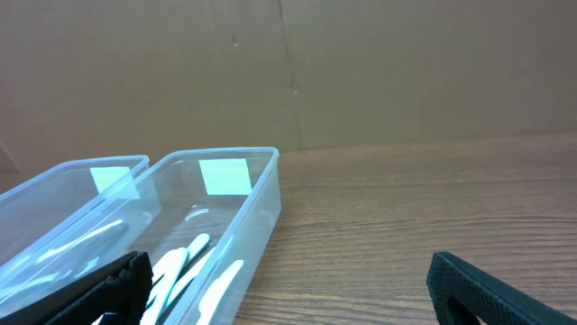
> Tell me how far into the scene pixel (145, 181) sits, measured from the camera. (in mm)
406 mm.
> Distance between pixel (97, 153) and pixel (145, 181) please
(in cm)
45.0 cm.
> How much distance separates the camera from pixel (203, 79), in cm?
60.8 cm.
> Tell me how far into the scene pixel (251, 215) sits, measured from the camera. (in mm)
304 mm.
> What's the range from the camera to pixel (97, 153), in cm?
74.8 cm.
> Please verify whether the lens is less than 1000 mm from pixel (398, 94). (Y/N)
Y.
